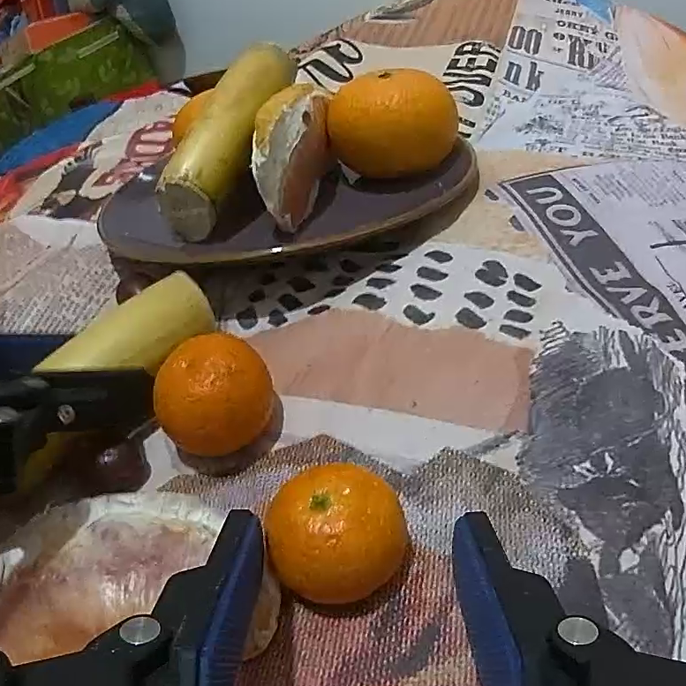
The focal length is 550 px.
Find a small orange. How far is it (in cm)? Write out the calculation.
Position in the image: (336, 533)
Opposite edges: (319, 466), (353, 601)
Apparent span = sqrt((353 - 319)^2 + (601 - 466)^2) = 139 px
True span ≈ 3.2 cm
Depth = focal length * true span / apparent span = 550 * 3.2 / 139 = 12.7 cm
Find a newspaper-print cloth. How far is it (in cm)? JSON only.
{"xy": [666, 350], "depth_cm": 16.4}
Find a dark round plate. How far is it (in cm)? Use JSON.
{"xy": [351, 210], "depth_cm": 24.9}
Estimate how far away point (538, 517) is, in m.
0.134
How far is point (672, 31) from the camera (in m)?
0.425
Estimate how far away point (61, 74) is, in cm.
118.2
